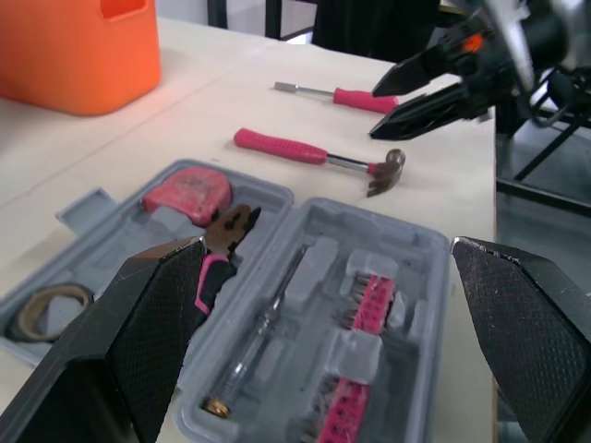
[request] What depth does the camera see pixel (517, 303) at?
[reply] around 7.3 cm
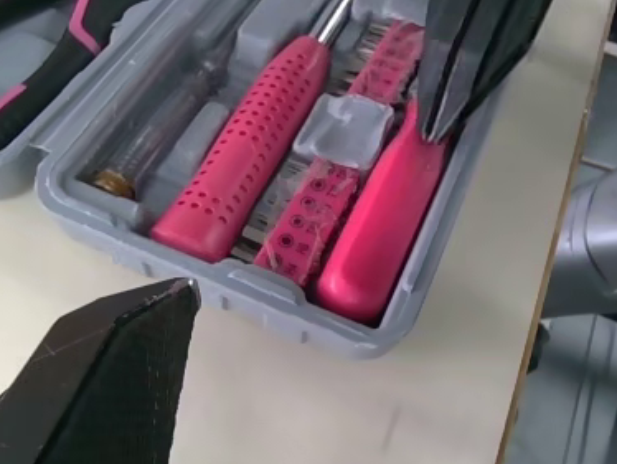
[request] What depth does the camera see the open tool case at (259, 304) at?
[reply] around 18.4 cm
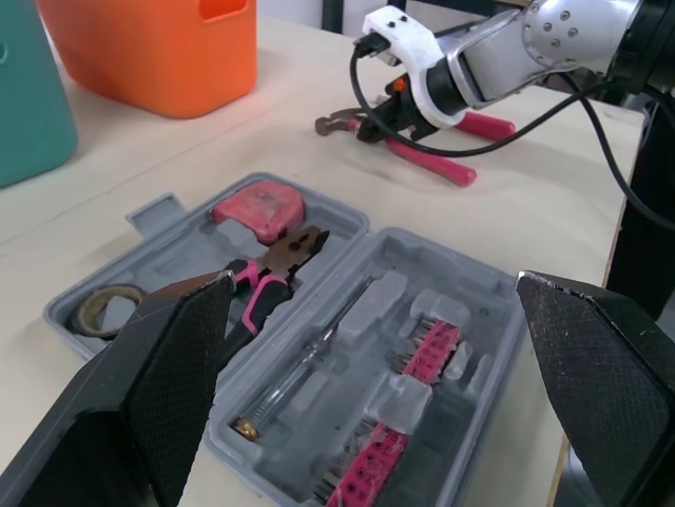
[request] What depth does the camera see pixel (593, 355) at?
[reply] around 7.3 cm
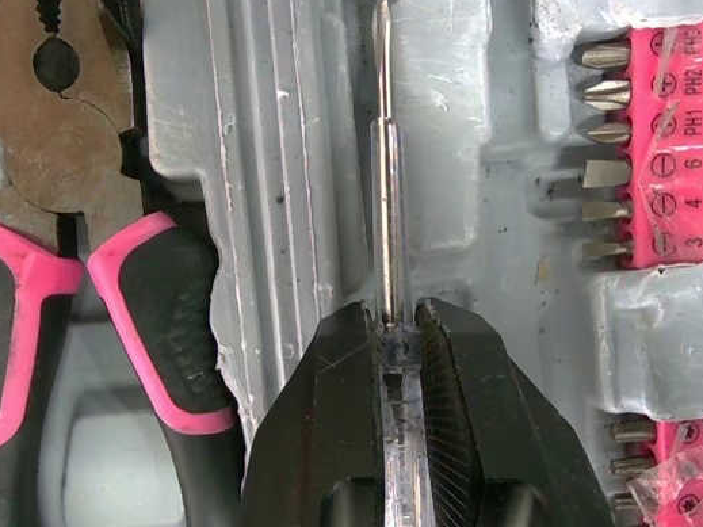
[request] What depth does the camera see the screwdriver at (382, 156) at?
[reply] around 10.4 cm
